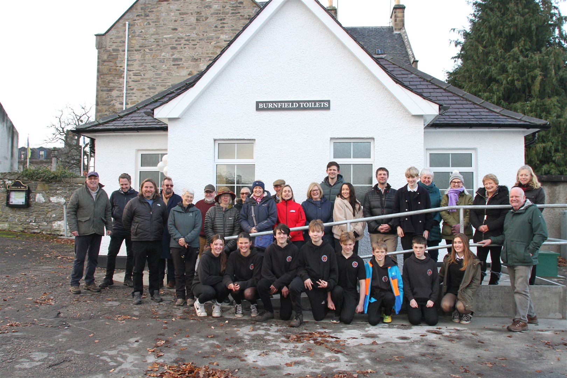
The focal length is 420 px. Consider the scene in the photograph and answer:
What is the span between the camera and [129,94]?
18.6 m

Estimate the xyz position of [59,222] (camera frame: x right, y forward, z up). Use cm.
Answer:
(-835, 1582, -123)

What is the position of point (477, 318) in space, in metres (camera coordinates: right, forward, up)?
(2.65, 5.78, -1.77)

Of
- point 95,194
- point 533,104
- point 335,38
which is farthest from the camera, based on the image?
point 533,104

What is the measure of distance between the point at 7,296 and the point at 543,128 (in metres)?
10.6

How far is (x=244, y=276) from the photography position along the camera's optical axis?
5.89 m

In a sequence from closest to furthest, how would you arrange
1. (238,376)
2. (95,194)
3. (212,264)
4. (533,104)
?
(238,376), (212,264), (95,194), (533,104)

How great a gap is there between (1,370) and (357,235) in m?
4.62

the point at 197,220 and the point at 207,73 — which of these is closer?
the point at 197,220

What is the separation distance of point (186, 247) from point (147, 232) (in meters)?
0.64

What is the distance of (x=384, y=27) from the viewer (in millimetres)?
24469

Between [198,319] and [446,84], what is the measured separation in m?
8.08

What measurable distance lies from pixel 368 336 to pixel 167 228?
3557 millimetres

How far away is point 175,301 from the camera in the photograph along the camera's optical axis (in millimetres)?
6613

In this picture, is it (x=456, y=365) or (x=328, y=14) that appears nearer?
(x=456, y=365)

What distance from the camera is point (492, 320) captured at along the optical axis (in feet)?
18.7

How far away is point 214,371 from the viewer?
386cm

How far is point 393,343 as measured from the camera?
4.71 metres

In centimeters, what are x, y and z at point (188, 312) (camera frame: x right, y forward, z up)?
(-134, 599, -174)

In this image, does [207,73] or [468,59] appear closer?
[207,73]

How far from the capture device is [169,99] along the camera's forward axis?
833 centimetres

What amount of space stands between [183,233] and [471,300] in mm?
4182

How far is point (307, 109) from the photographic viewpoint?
8.32 m
